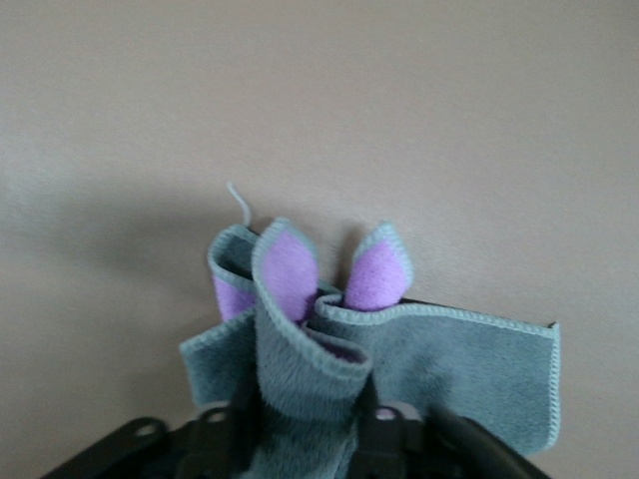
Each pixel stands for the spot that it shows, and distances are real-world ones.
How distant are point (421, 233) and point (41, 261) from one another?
174 millimetres

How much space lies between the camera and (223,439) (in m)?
0.105

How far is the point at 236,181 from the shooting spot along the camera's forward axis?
0.179 meters

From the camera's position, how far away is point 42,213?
17.0 centimetres

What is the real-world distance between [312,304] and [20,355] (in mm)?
131

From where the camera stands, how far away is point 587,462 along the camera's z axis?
194 millimetres

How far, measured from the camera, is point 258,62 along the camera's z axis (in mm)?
181

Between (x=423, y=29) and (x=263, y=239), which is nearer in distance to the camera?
(x=263, y=239)

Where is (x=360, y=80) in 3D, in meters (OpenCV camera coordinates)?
(0.019, -0.078, 0.186)

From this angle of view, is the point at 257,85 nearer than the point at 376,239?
No

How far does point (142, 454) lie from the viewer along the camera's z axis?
105 mm

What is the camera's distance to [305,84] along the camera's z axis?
184 millimetres

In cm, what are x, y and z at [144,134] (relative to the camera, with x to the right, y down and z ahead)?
(-8.1, -4.9, 17.6)

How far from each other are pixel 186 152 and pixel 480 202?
0.144 meters

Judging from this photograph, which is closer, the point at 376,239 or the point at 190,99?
the point at 376,239

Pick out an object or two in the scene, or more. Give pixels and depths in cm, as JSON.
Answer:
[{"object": "towel", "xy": [359, 349], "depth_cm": 13.5}]

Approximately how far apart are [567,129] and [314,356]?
0.177 meters

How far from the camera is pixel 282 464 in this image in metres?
0.127
